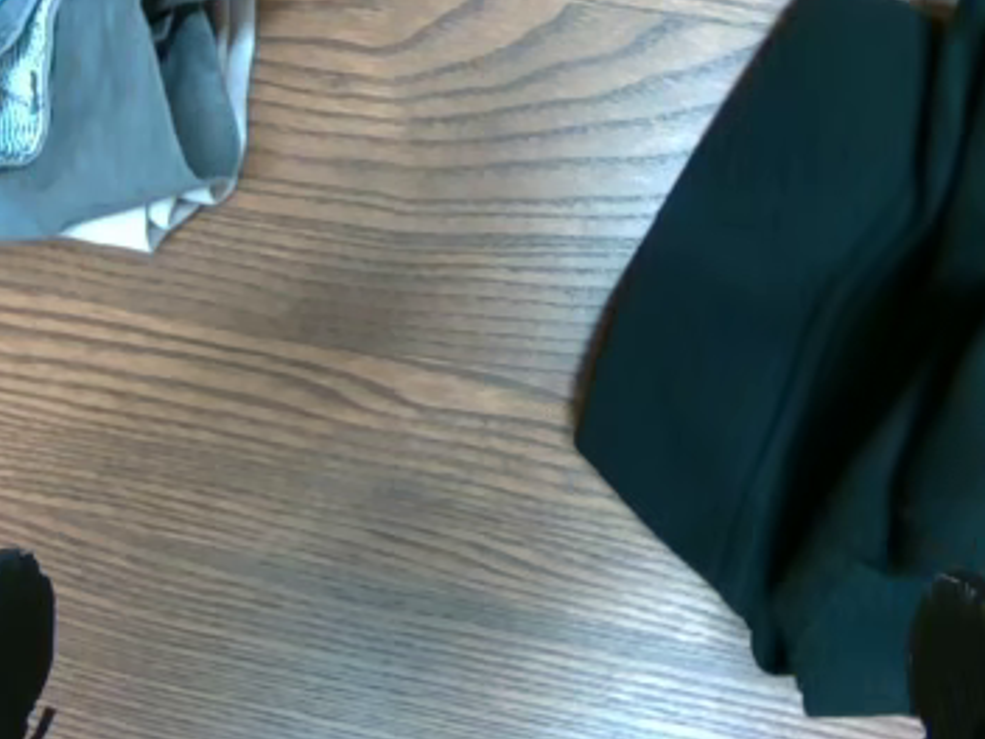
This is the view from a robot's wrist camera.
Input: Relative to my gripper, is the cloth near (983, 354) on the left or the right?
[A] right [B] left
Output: A
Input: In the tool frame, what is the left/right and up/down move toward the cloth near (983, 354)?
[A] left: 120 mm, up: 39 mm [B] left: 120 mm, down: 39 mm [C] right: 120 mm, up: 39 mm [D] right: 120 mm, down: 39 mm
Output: D
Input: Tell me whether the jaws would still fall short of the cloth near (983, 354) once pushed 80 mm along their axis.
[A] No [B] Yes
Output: B
